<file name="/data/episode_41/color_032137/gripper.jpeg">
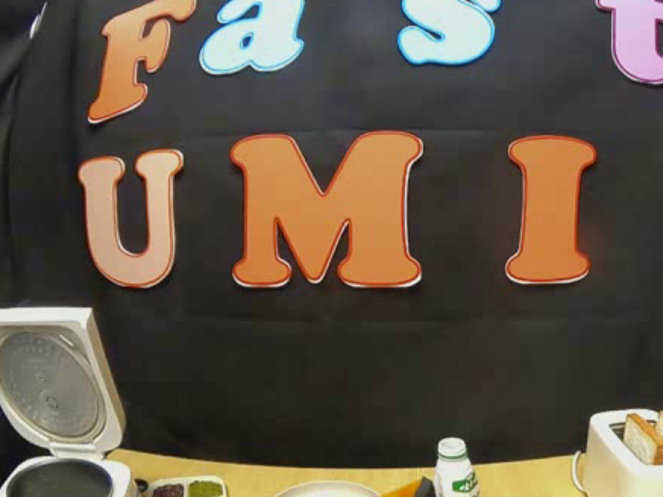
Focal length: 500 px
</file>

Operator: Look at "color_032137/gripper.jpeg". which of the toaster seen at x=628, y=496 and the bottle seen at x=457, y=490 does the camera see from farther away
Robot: the bottle
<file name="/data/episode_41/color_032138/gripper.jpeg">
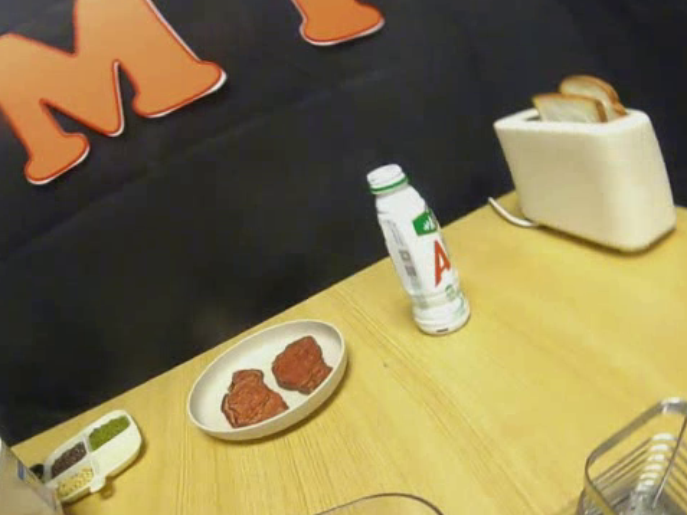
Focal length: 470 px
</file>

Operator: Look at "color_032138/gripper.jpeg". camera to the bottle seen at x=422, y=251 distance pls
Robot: ~0.433 m
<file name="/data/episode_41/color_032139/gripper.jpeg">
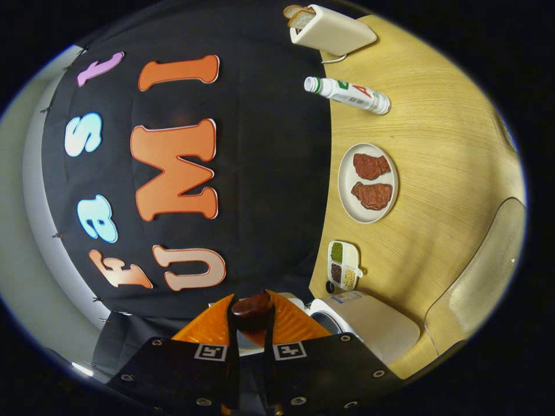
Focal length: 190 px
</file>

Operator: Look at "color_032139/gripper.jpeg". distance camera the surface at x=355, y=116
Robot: ~0.390 m
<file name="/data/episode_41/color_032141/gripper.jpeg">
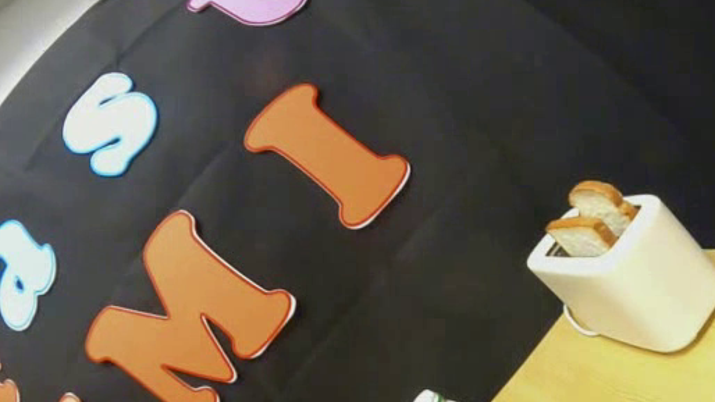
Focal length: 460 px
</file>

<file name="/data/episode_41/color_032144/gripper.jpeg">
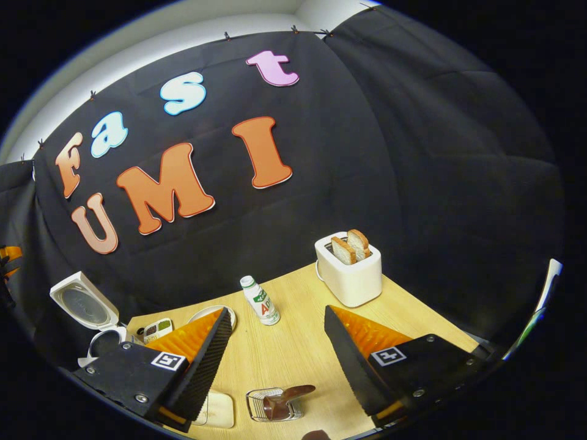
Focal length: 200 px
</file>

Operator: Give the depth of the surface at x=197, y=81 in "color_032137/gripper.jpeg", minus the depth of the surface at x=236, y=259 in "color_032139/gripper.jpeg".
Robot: 0.191 m
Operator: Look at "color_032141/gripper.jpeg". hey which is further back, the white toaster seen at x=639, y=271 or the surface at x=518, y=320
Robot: the surface at x=518, y=320
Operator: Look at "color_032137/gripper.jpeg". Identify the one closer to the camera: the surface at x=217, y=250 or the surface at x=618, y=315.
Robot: the surface at x=618, y=315
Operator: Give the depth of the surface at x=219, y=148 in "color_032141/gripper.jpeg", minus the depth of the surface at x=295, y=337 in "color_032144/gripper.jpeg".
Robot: 0.393 m
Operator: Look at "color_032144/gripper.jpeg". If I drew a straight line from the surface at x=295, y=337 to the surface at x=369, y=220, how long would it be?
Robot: ~0.689 m
